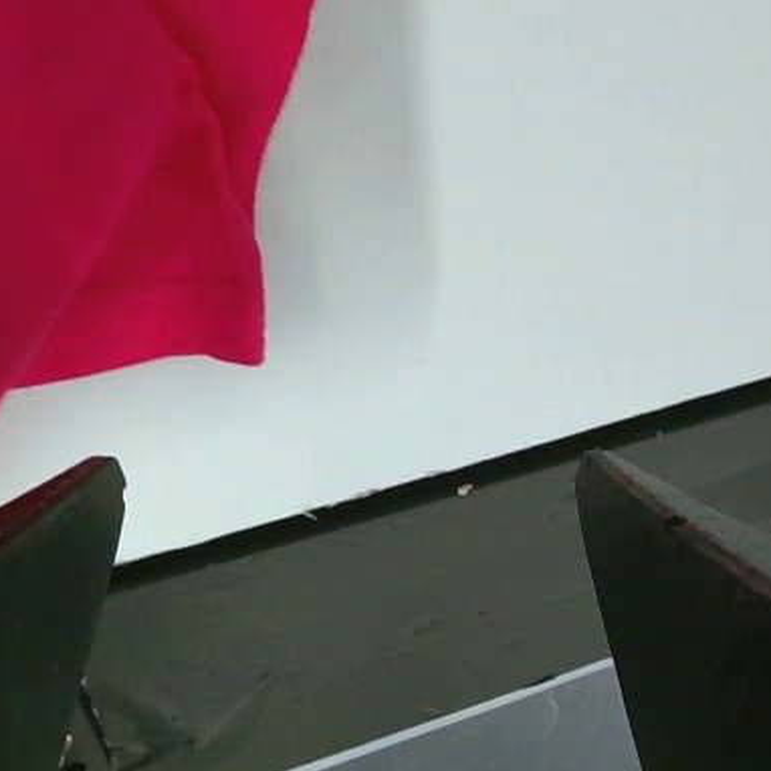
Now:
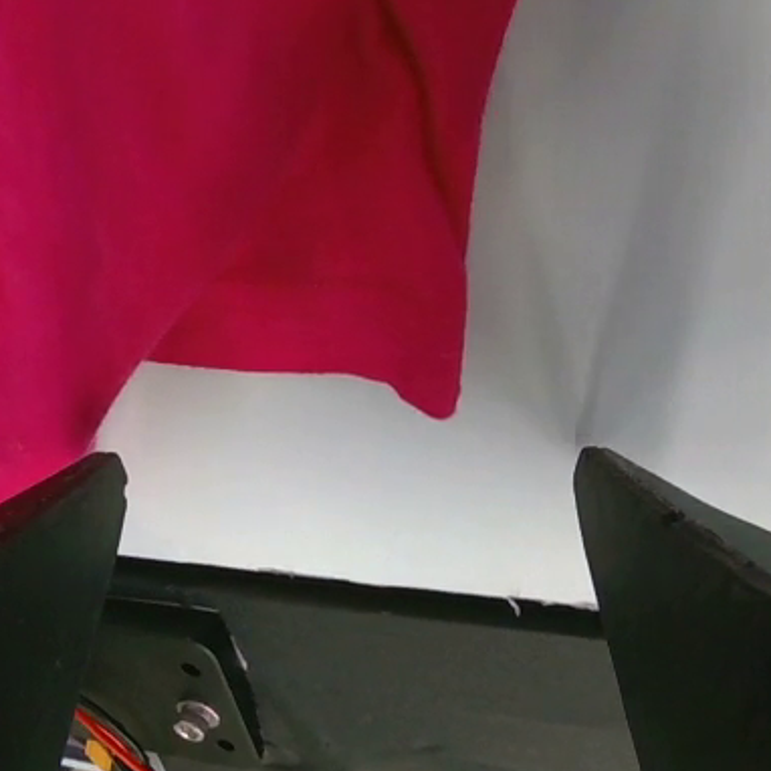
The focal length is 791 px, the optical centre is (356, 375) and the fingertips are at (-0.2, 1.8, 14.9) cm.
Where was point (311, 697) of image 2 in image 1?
[153, 677]
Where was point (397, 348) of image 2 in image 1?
[212, 322]
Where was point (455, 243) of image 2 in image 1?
[251, 230]
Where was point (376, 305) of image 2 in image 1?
[195, 291]
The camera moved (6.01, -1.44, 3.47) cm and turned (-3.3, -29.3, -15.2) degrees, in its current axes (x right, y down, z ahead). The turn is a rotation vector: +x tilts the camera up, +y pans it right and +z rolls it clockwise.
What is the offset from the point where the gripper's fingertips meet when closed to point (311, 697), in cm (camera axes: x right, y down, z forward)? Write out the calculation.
Same point in image 1: (153, 677)
Lens distortion: small
Corrected for the turn = (153, 677) rotated by (3.3, 29.3, 15.2) degrees = (497, 612)
Parallax in x = 497 − 311 = 186 px
Pixels from centre = 497 − 356 = 141 px
Depth = (focal length × move right − pixels from centre × move ahead) / parallax = (791 × 6.01 − 141 × 3.47) / 186 = (4753.91 − 489.27) / 186 = 4264.64 / 186 = 22.9 cm
Right of the camera = (x − centre x) × depth / focal length = (311 − 356) × 22.9 / 791 = -1.3 cm
Down from the camera = (y − centre y) × depth / focal length = (697 − 375) × 22.9 / 791 = 9.3 cm
From the fingertips = (right, down, depth) − fingertips = (-1.3, 9.3, 22.9) − (-0.2, 1.8, 14.9) = (-1.1, 7.5, 8.0) cm
Between the fingers? no
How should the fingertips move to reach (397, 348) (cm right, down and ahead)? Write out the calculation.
Same point in image 1: (212, 322)
Lens distortion: small
Corrected for the turn = (212, 322) rotated by (3.3, 29.3, 15.2) degrees = (651, 291)
Parallax in x = 651 − 397 = 254 px
Pixels from centre = 651 − 356 = 295 px
Depth = (focal length × move right − pixels from centre × move ahead) / parallax = (791 × 6.01 − 295 × 3.47) / 254 = (4753.91 − 1023.65) / 254 = 3730.26 / 254 = 14.7 cm
Right of the camera = (x − centre x) × depth / focal length = (397 − 356) × 14.7 / 791 = 0.8 cm
Down from the camera = (y − centre y) × depth / focal length = (348 − 375) × 14.7 / 791 = -0.5 cm
From the fingertips = (right, down, depth) − fingertips = (0.8, -0.5, 14.7) − (-0.2, 1.8, 14.9) = (1.0, -2.3, -0.2) cm
Between the fingers? no
